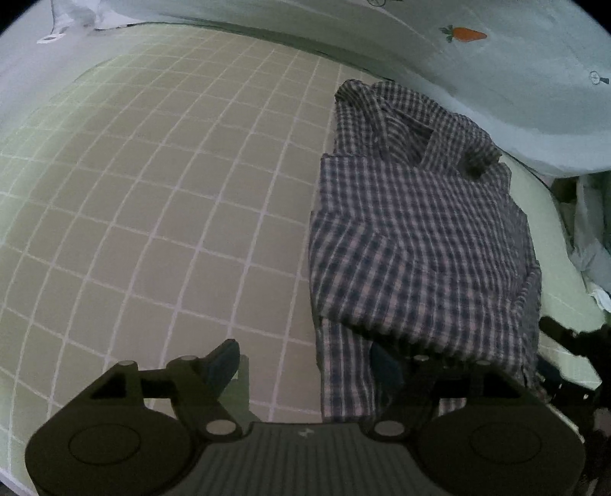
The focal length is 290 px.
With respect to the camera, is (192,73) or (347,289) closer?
(347,289)

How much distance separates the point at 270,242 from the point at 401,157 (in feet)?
0.479

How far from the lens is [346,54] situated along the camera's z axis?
0.347 meters

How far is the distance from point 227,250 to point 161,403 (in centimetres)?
10.8

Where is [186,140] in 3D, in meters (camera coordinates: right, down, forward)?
(-0.108, -0.115, 0.214)

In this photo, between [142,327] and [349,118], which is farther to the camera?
[349,118]

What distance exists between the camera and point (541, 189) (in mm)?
453

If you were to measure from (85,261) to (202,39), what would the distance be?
369mm

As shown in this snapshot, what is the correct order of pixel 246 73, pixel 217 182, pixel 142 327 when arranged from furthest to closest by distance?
pixel 246 73, pixel 217 182, pixel 142 327

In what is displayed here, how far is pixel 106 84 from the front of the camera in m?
0.216

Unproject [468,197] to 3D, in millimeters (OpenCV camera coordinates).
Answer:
(146, -69, 226)

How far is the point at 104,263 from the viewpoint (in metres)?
0.156

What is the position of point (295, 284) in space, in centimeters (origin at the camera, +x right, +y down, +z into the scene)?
(-0.9, 0.9, 19.4)

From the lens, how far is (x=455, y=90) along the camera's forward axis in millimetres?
390

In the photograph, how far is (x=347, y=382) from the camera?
0.490ft

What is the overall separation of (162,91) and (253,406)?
31.1 cm

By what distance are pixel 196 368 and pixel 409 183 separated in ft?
0.705

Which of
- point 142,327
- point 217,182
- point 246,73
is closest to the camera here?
point 142,327

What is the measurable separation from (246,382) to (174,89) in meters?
0.296

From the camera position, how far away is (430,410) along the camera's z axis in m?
0.062

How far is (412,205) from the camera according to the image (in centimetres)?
21.6

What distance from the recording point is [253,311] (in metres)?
0.178

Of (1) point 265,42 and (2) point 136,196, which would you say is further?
(1) point 265,42
